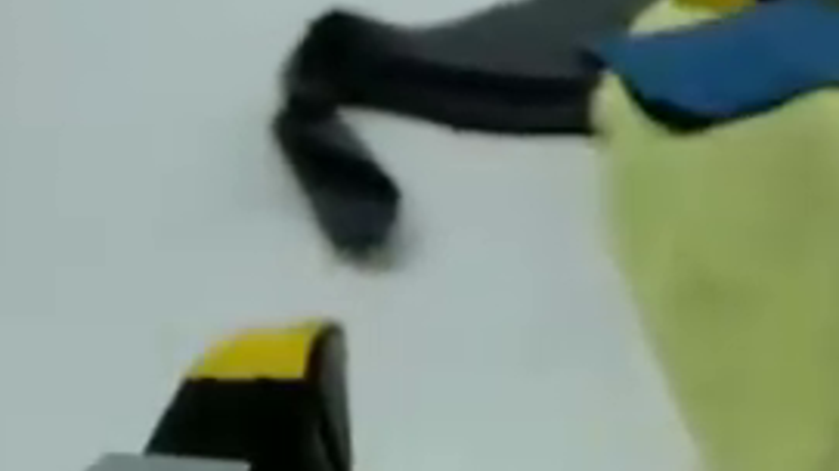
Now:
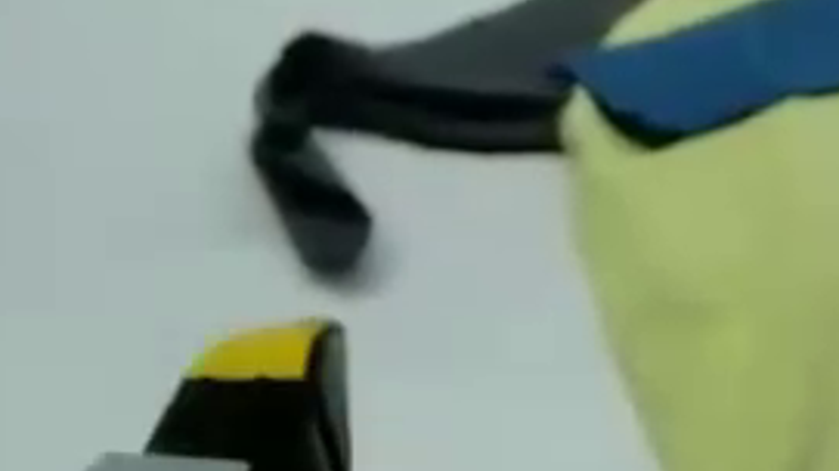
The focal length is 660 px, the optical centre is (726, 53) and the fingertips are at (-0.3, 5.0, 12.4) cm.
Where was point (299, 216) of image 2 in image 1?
[325, 192]
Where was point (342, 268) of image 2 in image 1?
[369, 245]
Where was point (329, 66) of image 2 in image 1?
[356, 46]
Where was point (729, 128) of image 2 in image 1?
[758, 116]
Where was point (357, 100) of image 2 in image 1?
[385, 80]
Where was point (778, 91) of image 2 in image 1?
[806, 81]
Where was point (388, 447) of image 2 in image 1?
[420, 422]
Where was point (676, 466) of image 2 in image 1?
[711, 447]
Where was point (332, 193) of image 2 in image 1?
[361, 169]
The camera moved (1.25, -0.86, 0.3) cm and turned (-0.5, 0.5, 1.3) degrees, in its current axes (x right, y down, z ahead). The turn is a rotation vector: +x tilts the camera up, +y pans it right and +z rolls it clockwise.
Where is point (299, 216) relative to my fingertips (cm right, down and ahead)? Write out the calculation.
Same point in image 1: (325, 192)
Lens distortion: too large to triangulate
Depth ~ 22.7 cm
Right of the camera ~ -17.8 cm
Down from the camera ~ 6.8 cm
Offset = (right, down, depth) - fingertips = (-17.8, 6.8, 22.7) - (-0.3, 5.0, 12.4) = (-17.5, 1.8, 10.3) cm
Between the fingers? no
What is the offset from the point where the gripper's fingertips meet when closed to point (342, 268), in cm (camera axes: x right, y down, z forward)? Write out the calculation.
Same point in image 1: (369, 245)
Lens distortion: too large to triangulate
Depth ~ 22.3 cm
Right of the camera ~ -15.5 cm
Down from the camera ~ 8.6 cm
Offset = (right, down, depth) - fingertips = (-15.5, 8.6, 22.3) - (-0.3, 5.0, 12.4) = (-15.2, 3.6, 9.9) cm
Between the fingers? no
